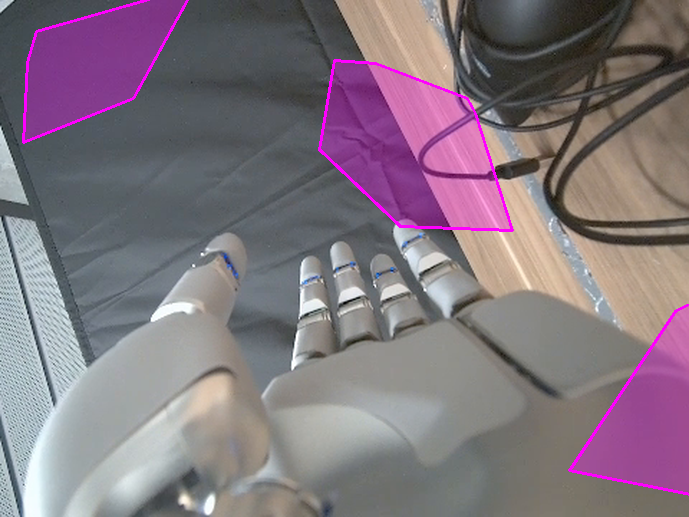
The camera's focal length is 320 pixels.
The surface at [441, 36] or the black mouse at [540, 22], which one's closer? The nearer one is the black mouse at [540, 22].
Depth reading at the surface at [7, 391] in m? Close to 1.007 m.
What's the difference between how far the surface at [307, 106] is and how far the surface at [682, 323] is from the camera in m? 0.403 m behind.
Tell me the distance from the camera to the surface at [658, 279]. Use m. The surface at [658, 279] sits about 0.176 m away.
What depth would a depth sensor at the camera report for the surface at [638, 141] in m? About 0.151 m.
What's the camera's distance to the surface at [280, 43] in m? 0.587 m or so.
